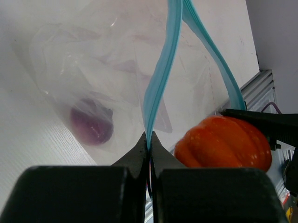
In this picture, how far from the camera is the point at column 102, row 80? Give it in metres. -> 0.342 m
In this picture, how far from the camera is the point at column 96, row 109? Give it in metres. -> 0.341 m
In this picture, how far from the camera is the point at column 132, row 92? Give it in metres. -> 0.378 m
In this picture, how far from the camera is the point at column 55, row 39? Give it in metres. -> 0.294 m
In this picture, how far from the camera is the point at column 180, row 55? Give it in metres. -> 0.440 m
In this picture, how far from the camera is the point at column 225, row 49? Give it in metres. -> 0.533 m
